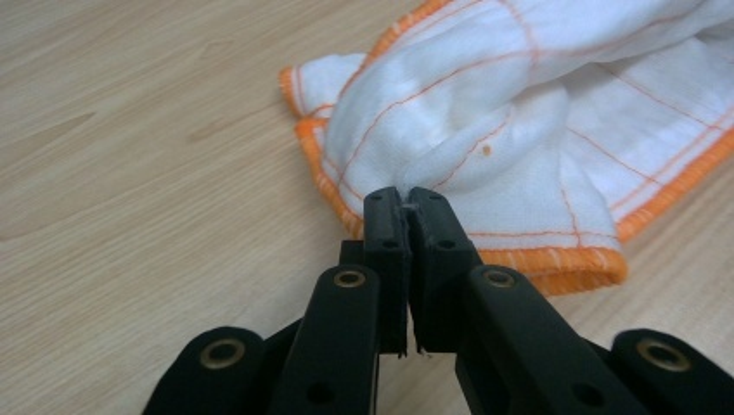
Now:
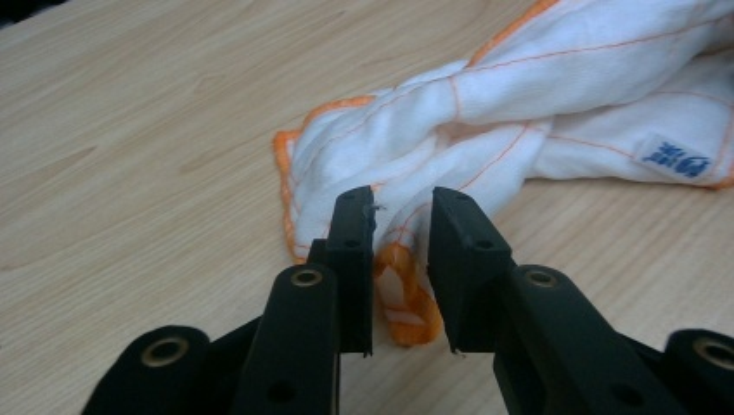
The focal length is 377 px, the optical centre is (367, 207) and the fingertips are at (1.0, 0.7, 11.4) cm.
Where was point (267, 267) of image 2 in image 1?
[285, 241]
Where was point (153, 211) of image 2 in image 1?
[159, 181]
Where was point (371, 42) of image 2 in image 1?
[389, 11]
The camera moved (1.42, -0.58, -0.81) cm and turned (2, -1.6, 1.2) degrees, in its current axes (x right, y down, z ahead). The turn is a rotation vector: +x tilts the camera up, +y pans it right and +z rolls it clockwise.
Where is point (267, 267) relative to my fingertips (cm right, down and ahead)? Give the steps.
In image 1: (285, 241)
Lens distortion: small
With the camera's turn undone = (285, 241) rotated by (-2, 1.6, -1.2) degrees = (297, 256)
Disparity in x = 297 - 267 = 30 px
Pixels from centre = 297 - 367 = -70 px
Depth = (focal length * move right - pixels from centre * move ahead) / disparity = (377 * 1.42 - (-70) * (-0.81)) / 30 = (535.34 - 56.7) / 30 = 478.64 / 30 = 16.0 cm
Right of the camera = (x - centre x) * depth / focal length = (267 - 367) * 16.0 / 377 = -4.2 cm
Down from the camera = (y - centre y) * depth / focal length = (267 - 207) * 16.0 / 377 = 2.5 cm
From the fingertips = (right, down, depth) - fingertips = (-4.2, 2.5, 16.0) - (1.0, 0.7, 11.4) = (-5.2, 1.8, 4.6) cm
Is that point where the fingertips would close? no
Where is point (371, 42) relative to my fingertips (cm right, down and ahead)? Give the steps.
In image 1: (389, 11)
Lens distortion: small
With the camera's turn undone = (389, 11) rotated by (-2, 1.6, -1.2) degrees = (395, 27)
Disparity in x = 395 - 371 = 24 px
Pixels from centre = 395 - 367 = 28 px
Depth = (focal length * move right - pixels from centre * move ahead) / disparity = (377 * 1.42 - 28 * (-0.81)) / 24 = (535.34 - (-22.68)) / 24 = 558.02 / 24 = 23.3 cm
Right of the camera: about 0.3 cm
Down from the camera: about -10.3 cm
From the fingertips = (right, down, depth) - fingertips = (0.3, -10.3, 23.3) - (1.0, 0.7, 11.4) = (-0.7, -11.0, 11.9) cm
Is that point where the fingertips would close? no
